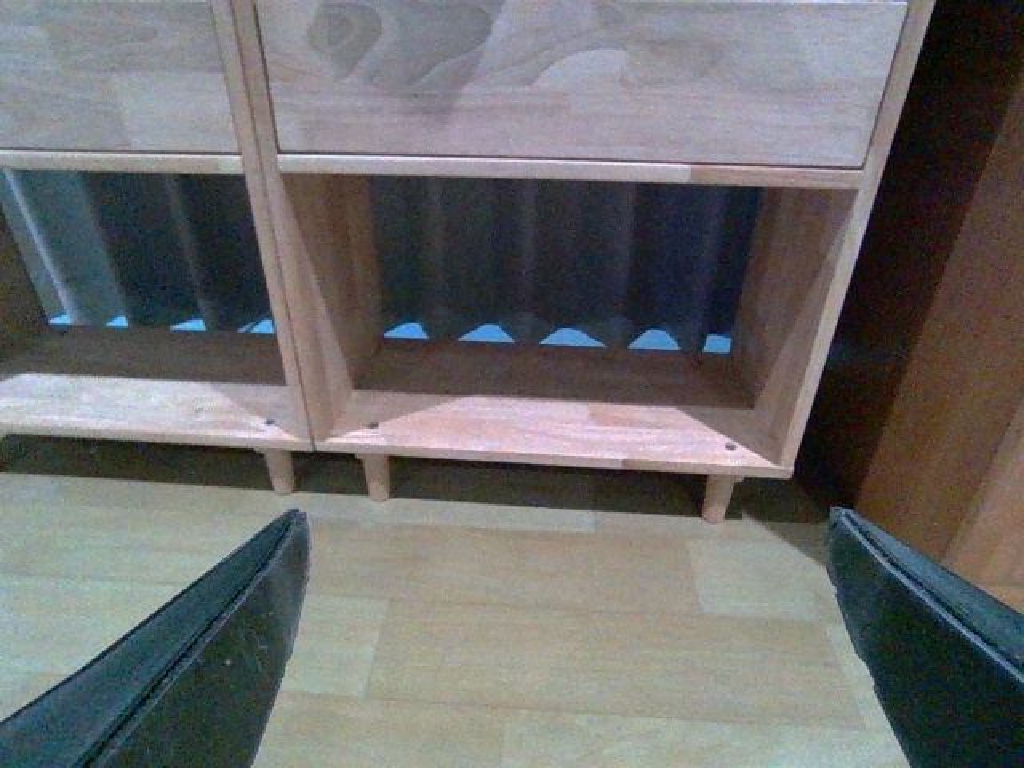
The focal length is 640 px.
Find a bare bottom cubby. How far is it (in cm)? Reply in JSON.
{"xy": [724, 416], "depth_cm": 86.5}
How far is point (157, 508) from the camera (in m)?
0.842
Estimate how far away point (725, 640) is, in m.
0.708
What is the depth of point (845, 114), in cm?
54.9
